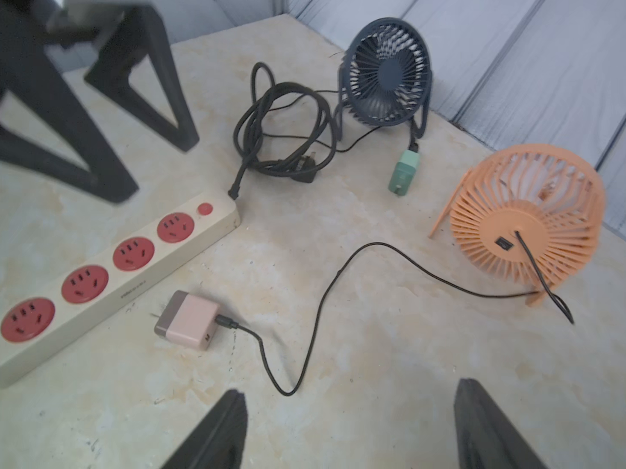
### Is the power strip less than 180 millimeters away from the gripper tips or not? Answer in JSON.
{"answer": false}

### Question for the scene: gripper goes 230 millimeters ahead in its facing direction — is the orange desk fan still beyond it? Answer in JSON.
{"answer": false}

### How far must I translate sideways so my jaws align with the orange desk fan? Use mm. Answer in JSON. Positive means right.
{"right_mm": 171}

